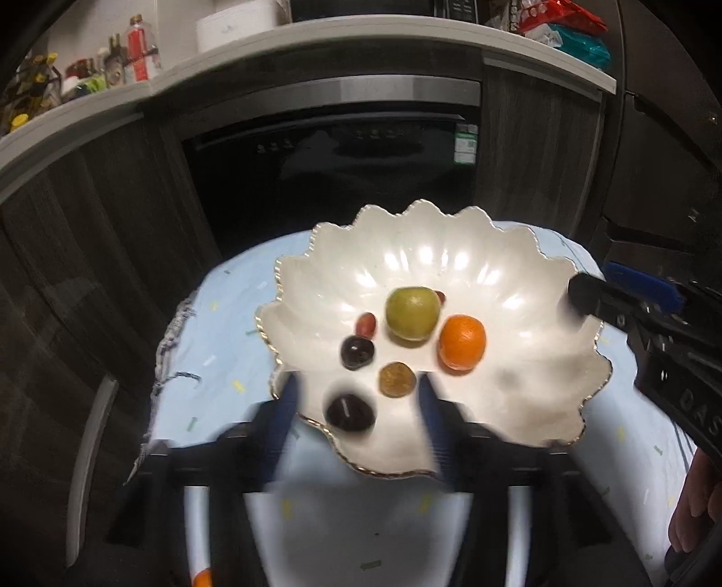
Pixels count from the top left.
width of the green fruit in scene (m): 0.043
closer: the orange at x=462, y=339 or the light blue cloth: light blue cloth
